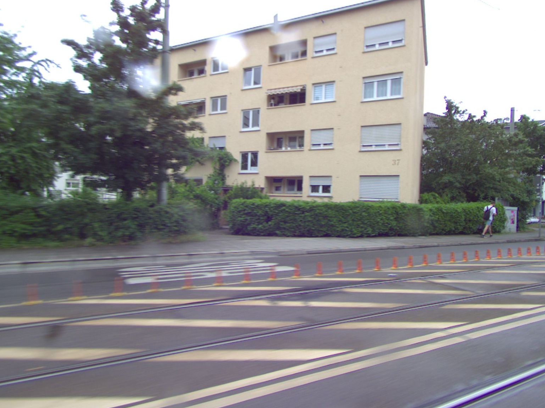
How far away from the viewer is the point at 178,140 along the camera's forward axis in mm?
11230

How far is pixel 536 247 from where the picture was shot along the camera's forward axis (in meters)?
13.6

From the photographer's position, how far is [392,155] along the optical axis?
19.8 metres

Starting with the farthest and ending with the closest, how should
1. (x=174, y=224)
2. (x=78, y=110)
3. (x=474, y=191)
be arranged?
(x=474, y=191), (x=174, y=224), (x=78, y=110)

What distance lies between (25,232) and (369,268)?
9862 millimetres

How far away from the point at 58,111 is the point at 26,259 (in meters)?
4.47

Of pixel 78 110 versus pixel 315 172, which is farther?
pixel 315 172

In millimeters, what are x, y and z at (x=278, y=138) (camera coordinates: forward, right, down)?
(25025, 419, -4489)

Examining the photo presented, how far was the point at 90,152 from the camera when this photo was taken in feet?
34.9

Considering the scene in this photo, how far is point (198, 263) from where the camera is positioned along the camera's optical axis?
9.84 m

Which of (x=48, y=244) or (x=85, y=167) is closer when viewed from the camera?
(x=48, y=244)

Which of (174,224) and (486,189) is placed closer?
(174,224)

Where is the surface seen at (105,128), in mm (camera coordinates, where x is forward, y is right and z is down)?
(9561, -4697, -2050)

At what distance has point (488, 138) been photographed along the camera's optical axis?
78.9 ft

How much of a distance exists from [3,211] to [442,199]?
74.8 feet

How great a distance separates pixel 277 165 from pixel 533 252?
547 inches

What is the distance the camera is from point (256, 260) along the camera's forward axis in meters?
9.40

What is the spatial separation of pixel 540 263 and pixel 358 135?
1231 cm

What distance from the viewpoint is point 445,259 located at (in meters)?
10.2

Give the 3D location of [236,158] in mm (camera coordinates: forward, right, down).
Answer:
(23780, -2459, -2988)

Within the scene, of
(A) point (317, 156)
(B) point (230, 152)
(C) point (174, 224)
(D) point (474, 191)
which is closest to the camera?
(C) point (174, 224)

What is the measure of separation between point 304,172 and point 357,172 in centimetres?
320

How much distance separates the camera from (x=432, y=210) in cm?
1862
